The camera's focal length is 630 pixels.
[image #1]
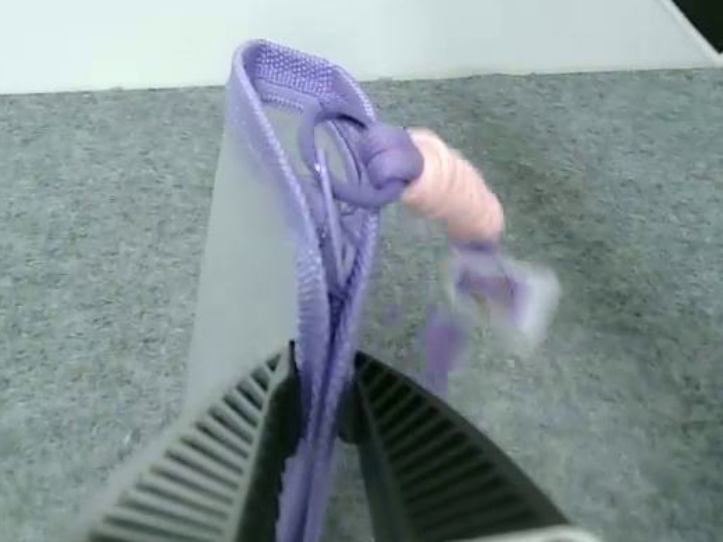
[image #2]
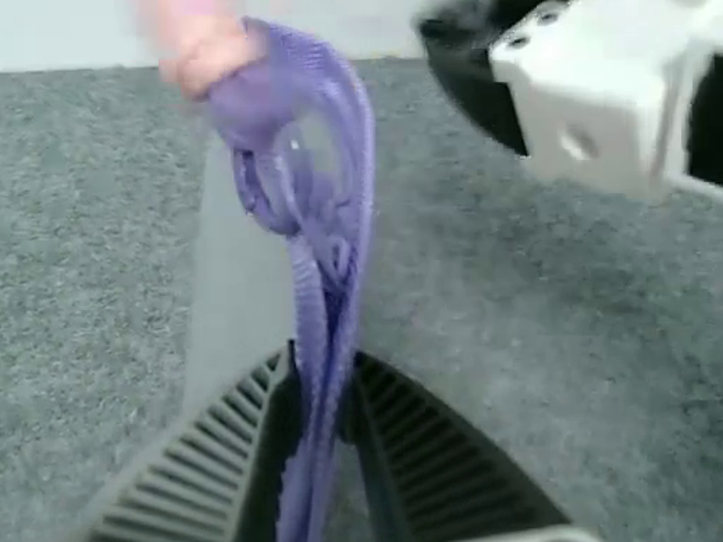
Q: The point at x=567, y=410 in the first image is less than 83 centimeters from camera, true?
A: Yep
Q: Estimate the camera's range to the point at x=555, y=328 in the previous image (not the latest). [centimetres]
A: 39.3
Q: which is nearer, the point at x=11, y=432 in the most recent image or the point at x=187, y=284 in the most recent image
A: point at x=11, y=432 in the most recent image
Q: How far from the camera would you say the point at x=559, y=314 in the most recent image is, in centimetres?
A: 39.1
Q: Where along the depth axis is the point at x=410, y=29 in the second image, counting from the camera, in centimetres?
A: 51.1
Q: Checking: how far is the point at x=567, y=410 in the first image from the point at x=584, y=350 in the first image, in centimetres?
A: 4.5
